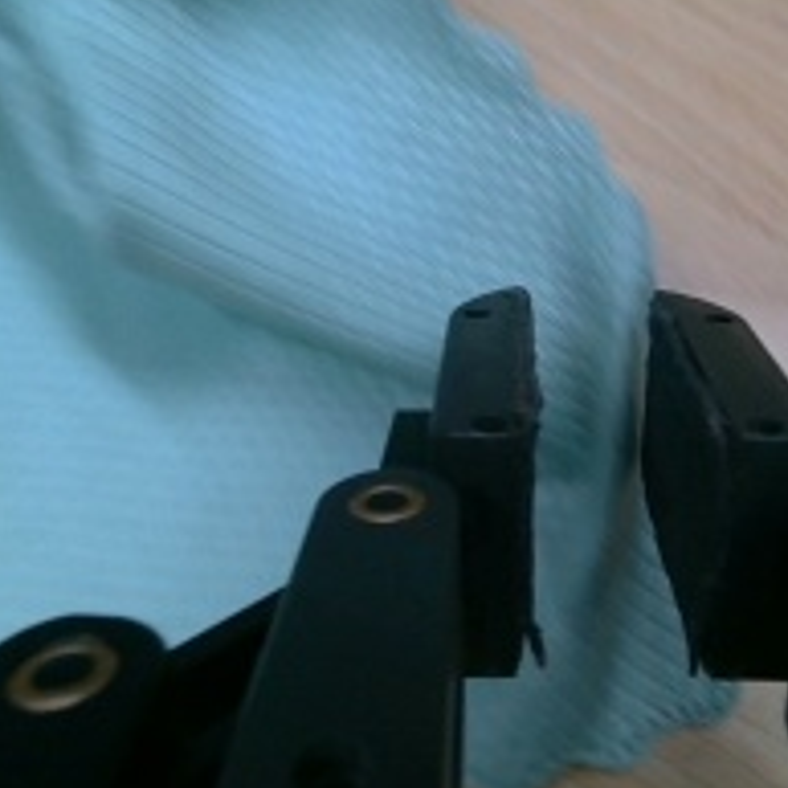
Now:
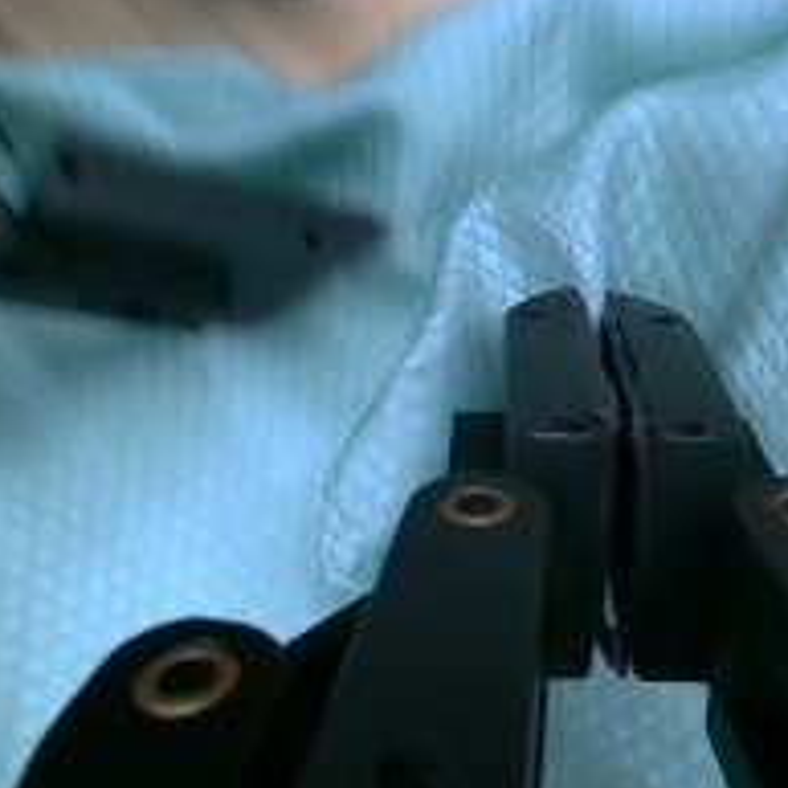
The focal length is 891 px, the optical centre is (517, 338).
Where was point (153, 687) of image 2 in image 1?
on the gripper
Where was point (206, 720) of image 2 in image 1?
on the gripper
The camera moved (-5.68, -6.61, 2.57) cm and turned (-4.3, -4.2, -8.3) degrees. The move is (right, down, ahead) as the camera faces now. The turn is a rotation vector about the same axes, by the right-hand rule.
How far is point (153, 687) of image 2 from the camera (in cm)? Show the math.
Match in image 1: it moves with the camera, so can't triangulate
Depth: about 5.4 cm
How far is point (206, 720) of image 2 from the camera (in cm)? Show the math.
Match in image 1: it moves with the camera, so can't triangulate
Depth: about 5.1 cm
